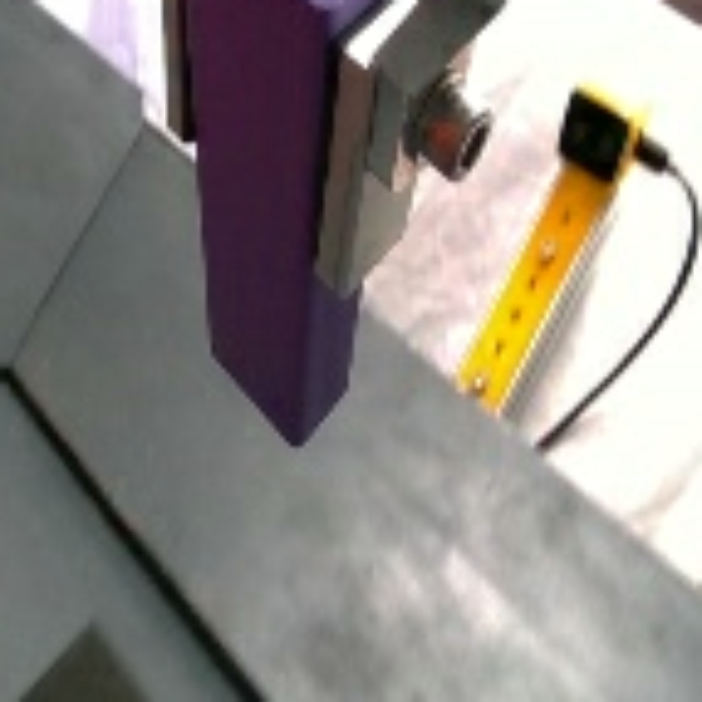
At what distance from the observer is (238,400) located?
0.458 meters

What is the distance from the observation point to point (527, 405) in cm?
58.0

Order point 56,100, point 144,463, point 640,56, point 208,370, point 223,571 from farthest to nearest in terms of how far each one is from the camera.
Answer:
1. point 640,56
2. point 56,100
3. point 208,370
4. point 144,463
5. point 223,571

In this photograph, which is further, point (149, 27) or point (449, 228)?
point (149, 27)

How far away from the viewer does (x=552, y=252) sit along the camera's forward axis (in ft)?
1.763

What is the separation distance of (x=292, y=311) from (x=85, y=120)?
0.446 m

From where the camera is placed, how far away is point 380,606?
1.301 ft

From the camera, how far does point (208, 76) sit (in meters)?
0.133

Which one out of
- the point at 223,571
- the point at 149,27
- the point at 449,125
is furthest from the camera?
the point at 149,27

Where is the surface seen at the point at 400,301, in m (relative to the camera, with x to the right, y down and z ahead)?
(0.036, -0.029, 0.610)

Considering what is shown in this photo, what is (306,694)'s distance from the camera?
365 mm

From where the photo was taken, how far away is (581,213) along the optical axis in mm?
534

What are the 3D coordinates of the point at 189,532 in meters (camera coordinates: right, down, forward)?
(-0.086, 0.073, 0.402)

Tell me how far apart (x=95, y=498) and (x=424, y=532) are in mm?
182

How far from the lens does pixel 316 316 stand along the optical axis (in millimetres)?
156

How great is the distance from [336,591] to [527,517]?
11.3cm

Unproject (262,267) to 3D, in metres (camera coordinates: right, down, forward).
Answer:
(-0.018, -0.013, 0.154)

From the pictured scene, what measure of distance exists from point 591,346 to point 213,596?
31.6 centimetres

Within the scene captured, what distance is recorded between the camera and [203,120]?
5.54 inches

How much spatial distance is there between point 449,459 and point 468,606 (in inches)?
2.82

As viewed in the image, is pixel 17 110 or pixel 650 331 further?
pixel 650 331

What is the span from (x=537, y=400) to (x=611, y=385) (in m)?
0.052

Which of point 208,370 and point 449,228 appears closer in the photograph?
point 208,370
